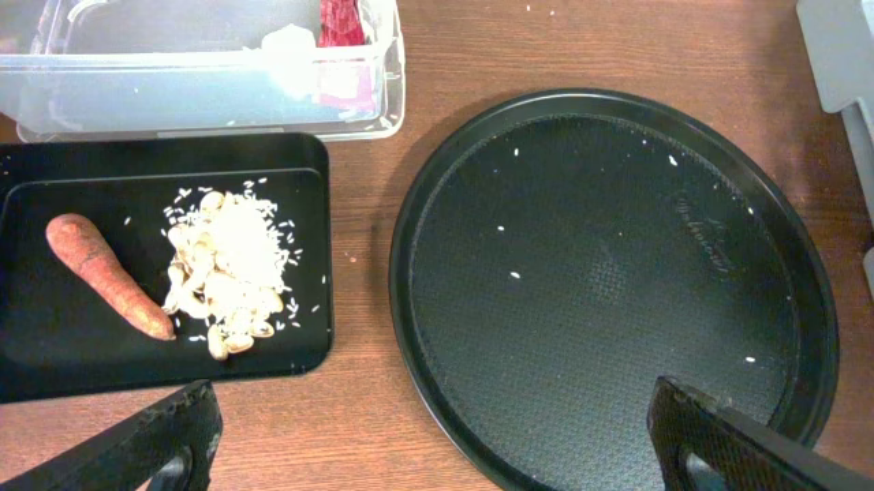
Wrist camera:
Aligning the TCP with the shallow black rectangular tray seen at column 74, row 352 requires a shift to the left.
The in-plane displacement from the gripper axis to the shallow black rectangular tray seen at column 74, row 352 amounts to 0.262 m to the left and 0.135 m down.
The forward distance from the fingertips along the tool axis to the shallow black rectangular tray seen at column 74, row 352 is 0.179 m.
